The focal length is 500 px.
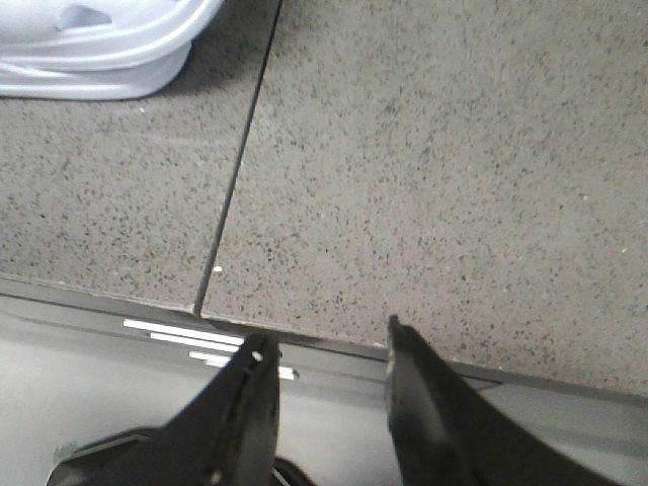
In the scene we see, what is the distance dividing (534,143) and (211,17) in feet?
0.645

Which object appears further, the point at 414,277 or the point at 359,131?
the point at 359,131

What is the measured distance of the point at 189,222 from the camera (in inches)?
11.28

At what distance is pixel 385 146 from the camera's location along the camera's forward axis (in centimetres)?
30.0

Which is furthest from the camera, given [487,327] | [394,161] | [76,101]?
[76,101]

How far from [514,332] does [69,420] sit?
1079mm

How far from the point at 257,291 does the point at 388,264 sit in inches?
2.86

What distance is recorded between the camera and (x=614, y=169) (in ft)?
0.949

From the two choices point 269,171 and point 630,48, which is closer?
point 269,171

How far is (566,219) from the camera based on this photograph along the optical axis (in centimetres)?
27.9

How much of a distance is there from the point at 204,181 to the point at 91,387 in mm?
968

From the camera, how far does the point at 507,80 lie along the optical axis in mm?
314

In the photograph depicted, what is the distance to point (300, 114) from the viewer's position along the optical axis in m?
0.310

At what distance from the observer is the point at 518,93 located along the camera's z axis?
310 millimetres

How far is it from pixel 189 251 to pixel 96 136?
0.325ft

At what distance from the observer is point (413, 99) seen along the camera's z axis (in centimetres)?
31.1

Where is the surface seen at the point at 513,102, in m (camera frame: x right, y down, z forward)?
(0.118, -0.079, 0.308)

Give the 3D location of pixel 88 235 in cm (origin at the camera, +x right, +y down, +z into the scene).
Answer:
(-13.2, 0.2, 28.6)

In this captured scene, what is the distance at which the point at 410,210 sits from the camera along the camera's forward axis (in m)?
0.285

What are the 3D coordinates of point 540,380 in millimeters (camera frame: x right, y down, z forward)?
(111, 76, 255)

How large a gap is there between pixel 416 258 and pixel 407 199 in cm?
3.6

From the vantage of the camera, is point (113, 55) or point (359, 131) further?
point (359, 131)

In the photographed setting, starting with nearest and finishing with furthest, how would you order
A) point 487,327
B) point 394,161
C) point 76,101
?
point 487,327 → point 394,161 → point 76,101
